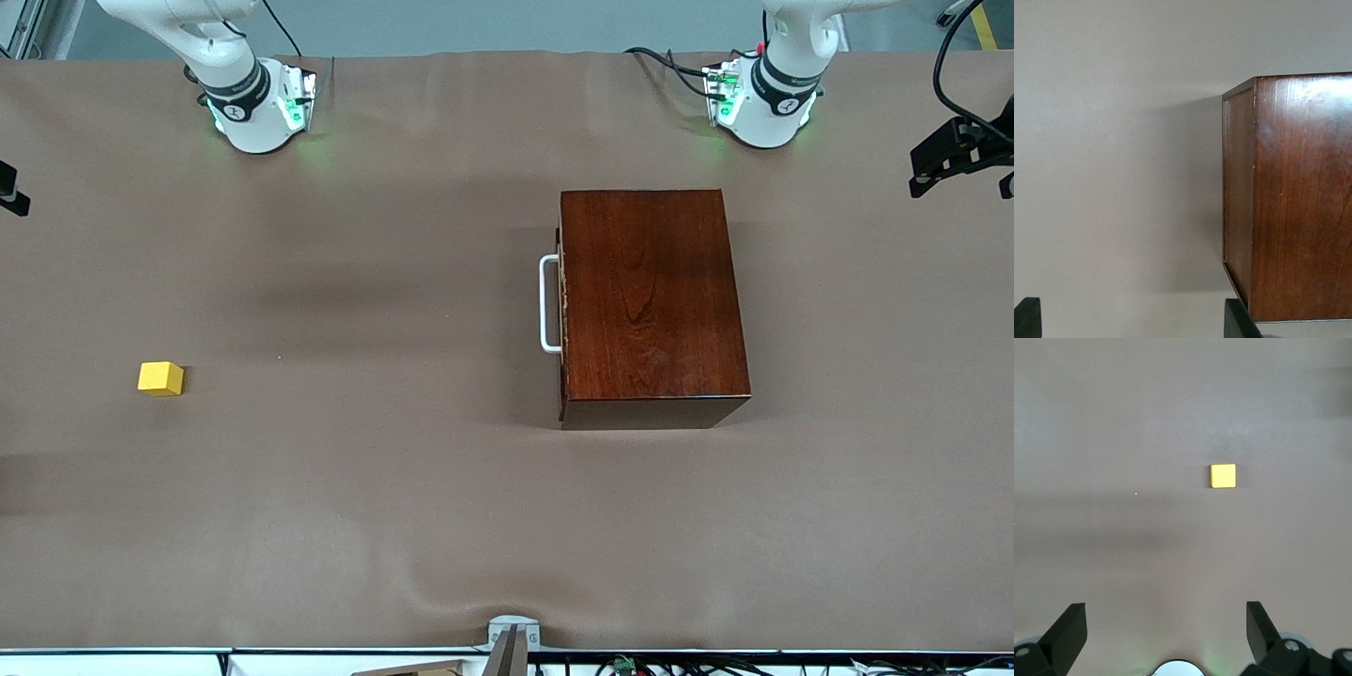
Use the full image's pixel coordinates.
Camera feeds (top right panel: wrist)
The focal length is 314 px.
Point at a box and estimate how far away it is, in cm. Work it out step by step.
Position in the image: (1326, 194)
Endpoints: (1314, 74), (1316, 318)
Span in pixels = √((1316 − 1314)² + (318 − 74)²) = 244 px
True span ≈ 33.8 cm
Distance from the camera = focal length × true span ÷ span in pixels = 314 × 33.8 ÷ 244 = 43.5 cm
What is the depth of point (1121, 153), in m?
0.622
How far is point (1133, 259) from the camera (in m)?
0.667
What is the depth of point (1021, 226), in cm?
65.8
